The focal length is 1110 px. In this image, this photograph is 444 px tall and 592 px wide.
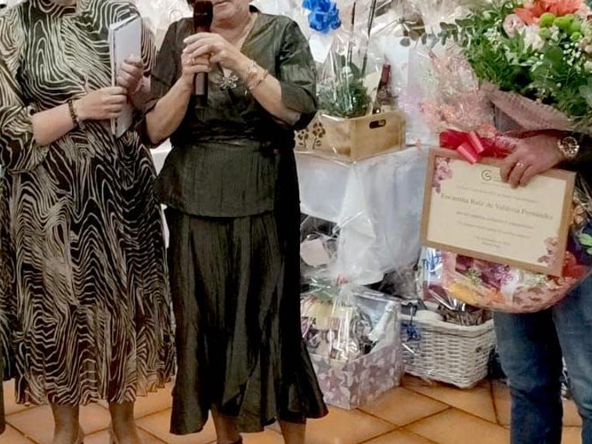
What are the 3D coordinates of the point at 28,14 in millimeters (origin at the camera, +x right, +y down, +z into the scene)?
(-639, -497, 2613)

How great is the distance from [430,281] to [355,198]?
1.20ft

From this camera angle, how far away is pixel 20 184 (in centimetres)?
266

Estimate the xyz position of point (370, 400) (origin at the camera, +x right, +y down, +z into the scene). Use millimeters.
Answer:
(228, 553, 3458)

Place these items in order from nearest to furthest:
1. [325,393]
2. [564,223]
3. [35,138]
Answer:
1. [564,223]
2. [35,138]
3. [325,393]

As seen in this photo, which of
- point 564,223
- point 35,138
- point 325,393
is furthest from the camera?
point 325,393

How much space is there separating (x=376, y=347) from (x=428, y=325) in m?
0.19

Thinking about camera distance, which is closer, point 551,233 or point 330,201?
point 551,233

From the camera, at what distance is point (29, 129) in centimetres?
256

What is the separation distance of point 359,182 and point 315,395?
996 mm

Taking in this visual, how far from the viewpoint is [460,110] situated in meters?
2.25

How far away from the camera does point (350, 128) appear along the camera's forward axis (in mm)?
3381

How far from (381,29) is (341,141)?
17.8 inches

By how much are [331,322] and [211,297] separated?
3.33 feet

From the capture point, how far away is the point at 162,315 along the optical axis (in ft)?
9.44

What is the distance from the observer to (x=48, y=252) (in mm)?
2695

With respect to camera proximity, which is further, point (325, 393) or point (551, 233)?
point (325, 393)

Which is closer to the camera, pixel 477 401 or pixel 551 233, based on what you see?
pixel 551 233

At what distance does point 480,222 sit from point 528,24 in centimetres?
42

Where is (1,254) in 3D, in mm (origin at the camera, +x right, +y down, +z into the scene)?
(-738, 81, 2737)

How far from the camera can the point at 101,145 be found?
2.65 m

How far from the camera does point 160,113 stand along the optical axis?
241 cm

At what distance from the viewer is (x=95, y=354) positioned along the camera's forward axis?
9.11ft
